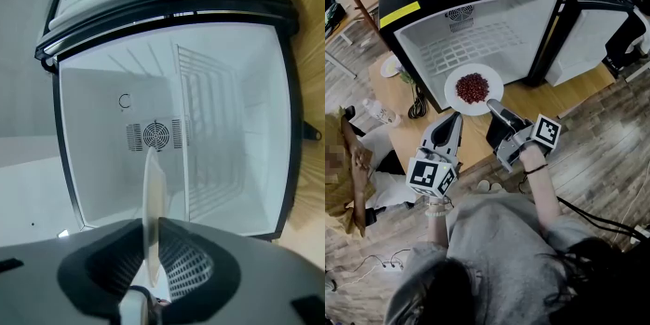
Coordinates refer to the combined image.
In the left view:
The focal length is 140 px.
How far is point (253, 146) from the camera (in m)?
0.306
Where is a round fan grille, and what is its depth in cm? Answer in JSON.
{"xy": [154, 136], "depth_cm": 42.1}
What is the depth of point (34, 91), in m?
1.996
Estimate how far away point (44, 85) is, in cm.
217.4
